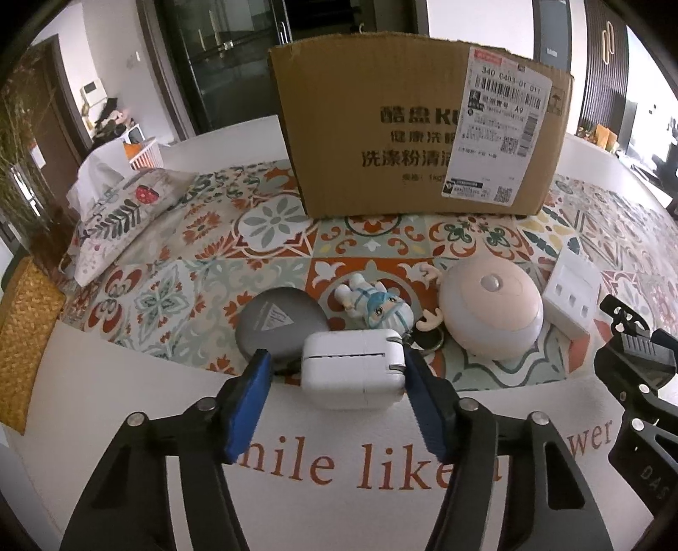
- If the robot was trying to centre the round peach-coloured lamp, did its aim overshoot to the right?
- no
- Camera's view: is rightward or leftward the way to push the round peach-coloured lamp so it ends up touching the white adapter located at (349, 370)?
- leftward
